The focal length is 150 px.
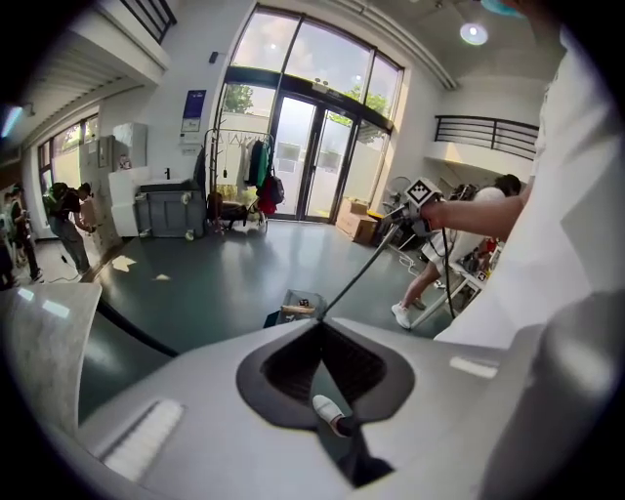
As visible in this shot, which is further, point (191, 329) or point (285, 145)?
point (285, 145)

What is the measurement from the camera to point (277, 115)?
1.938 m

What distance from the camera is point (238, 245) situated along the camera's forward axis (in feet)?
6.031

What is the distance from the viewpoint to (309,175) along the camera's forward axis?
2.672 meters

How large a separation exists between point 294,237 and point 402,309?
1808 millimetres

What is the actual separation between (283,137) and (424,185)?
107.42 inches

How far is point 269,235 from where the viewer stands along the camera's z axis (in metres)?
2.262

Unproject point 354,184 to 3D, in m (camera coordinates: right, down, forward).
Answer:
(0.876, -1.453, 3.078)

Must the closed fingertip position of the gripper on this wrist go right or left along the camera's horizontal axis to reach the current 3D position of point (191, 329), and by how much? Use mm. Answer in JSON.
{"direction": "left", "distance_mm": 867}

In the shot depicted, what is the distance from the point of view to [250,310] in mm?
1065

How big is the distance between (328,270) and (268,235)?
113.5cm

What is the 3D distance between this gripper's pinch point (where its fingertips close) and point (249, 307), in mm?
1193

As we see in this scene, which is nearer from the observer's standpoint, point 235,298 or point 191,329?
point 191,329

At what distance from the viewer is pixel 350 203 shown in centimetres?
284.3

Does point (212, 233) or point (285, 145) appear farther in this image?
point (285, 145)

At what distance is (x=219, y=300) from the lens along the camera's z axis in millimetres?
1060

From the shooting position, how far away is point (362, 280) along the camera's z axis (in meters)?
1.723

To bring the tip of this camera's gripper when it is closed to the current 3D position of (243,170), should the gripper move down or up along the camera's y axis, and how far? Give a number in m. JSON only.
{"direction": "up", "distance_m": 1.158}

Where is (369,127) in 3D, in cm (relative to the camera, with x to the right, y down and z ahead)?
(117.9, -262.2, 252.8)

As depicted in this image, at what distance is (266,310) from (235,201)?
6.447ft

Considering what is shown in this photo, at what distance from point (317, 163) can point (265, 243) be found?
1.860 m

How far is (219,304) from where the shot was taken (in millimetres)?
1028

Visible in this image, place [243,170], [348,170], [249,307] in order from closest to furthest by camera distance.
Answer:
[249,307], [243,170], [348,170]

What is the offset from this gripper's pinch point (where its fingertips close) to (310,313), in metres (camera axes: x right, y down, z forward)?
(-0.031, 0.265, 0.573)

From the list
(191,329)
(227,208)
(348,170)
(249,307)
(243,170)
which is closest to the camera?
(191,329)

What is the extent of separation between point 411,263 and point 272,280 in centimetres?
250.1

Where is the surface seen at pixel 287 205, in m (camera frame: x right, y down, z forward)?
(-0.545, -0.871, 2.855)
